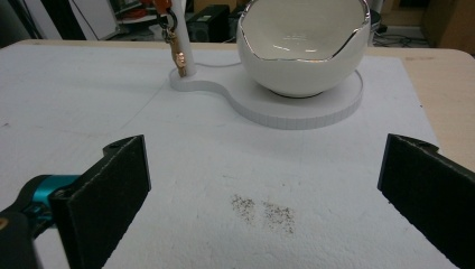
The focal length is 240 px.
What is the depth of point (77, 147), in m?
0.265
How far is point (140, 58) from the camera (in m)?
0.432
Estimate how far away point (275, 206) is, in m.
0.190
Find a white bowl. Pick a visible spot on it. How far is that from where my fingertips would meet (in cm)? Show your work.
Where the fingertips would meet: at (256, 148), depth ≈ 11.2 cm
White bowl: at (303, 36), depth ≈ 30.5 cm
Ahead = object depth − fingertip depth = 30.5 − 11.2 = 19.3 cm
Right of the fingertips ≈ 7.4 cm
Down from the fingertips ≈ -12.9 cm
Distance = √(ahead² + right² + down²) = √(19.3² + 7.4² + (-12.9)²) = 24.4 cm
